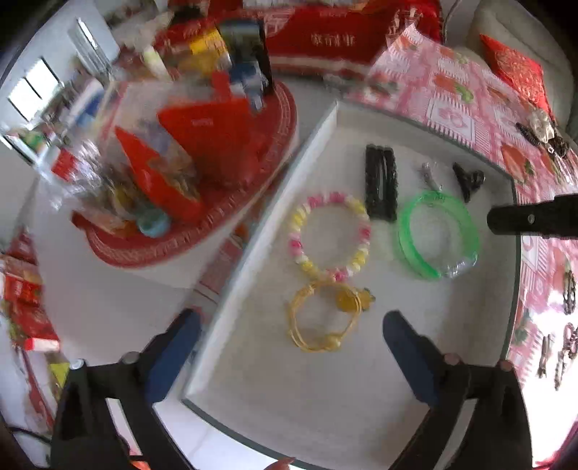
estimated depth of the black snap clip at (x=381, y=183):
17.1 centimeters.
sensor-to-spot at (x=305, y=188) distance:
18.4 centimeters.
closest to lens, the spot at (x=283, y=77) or the grey tray at (x=325, y=416):
The grey tray at (x=325, y=416).
the spot at (x=474, y=182) depth:
15.6 centimeters.
depth diff the spot at (x=347, y=63) - the spot at (x=129, y=242):
37.5 centimeters.
spatial distance the spot at (x=347, y=63) to the grey tray at (x=325, y=416):
126.1 centimeters.
depth reading for the spot at (x=310, y=407):
12.9 centimeters.
